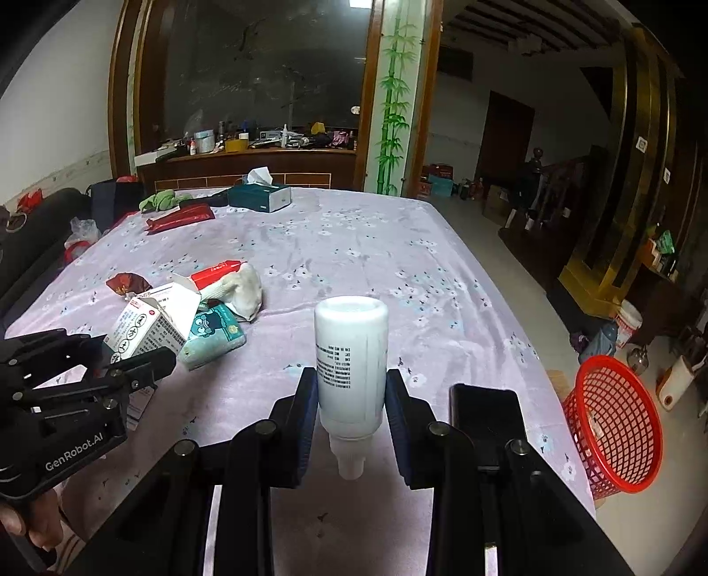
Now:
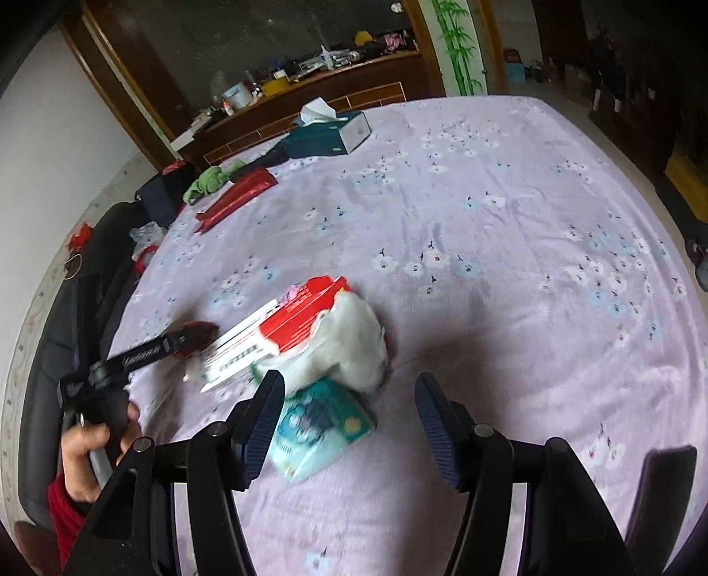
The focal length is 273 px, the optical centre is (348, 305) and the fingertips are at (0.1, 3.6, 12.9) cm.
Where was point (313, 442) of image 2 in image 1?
[206, 335]
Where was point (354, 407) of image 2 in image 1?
[236, 321]
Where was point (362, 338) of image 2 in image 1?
[250, 282]
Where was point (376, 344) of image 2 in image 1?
[256, 289]
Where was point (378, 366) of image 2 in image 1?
[255, 300]
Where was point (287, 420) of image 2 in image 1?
[195, 320]
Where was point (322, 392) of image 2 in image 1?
[219, 310]
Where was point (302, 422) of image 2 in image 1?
[203, 322]
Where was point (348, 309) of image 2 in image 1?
[247, 268]
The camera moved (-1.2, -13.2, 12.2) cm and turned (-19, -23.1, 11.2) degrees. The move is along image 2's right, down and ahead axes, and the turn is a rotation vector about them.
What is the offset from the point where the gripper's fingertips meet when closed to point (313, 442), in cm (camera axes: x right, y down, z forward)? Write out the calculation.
Match in image 1: (206, 335)
Lens distortion: large, but it mostly cancels out here
Corrected for the turn = (206, 335) rotated by (19, 23.1, -11.2) degrees = (326, 259)
Disparity in y = 259 - 442 = -183 px
Pixels from centre = 259 - 305 = -46 px
Depth = (focal length * move down - pixels from centre * move ahead) / disparity = (273 * (-13.2) - (-46) * 12.2) / (-183) = (-3603.6 - (-561.2)) / (-183) = -3042.4 / (-183) = 16.6 cm
Right of the camera: about -2.4 cm
Down from the camera: about 9.2 cm
Offset = (right, down, depth) - fingertips = (-2.4, 9.2, 16.6) - (0.1, 3.6, 12.9) = (-2.5, 5.6, 3.7) cm
Is that point where the fingertips would close? no
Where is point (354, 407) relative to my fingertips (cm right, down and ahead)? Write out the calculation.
Match in image 1: (236, 321)
Lens distortion: small
Corrected for the turn = (236, 321) rotated by (19, 23.1, -11.2) degrees = (347, 240)
Disparity in y = 240 - 407 = -167 px
Pixels from centre = 240 - 305 = -65 px
Depth = (focal length * move down - pixels from centre * move ahead) / disparity = (273 * (-13.2) - (-65) * 12.2) / (-167) = (-3603.6 - (-793)) / (-167) = -2810.6 / (-167) = 16.8 cm
Right of the camera: about 0.4 cm
Down from the camera: about 6.6 cm
Offset = (right, down, depth) - fingertips = (0.4, 6.6, 16.8) - (0.1, 3.6, 12.9) = (0.3, 3.0, 3.9) cm
Is that point where the fingertips would close? no
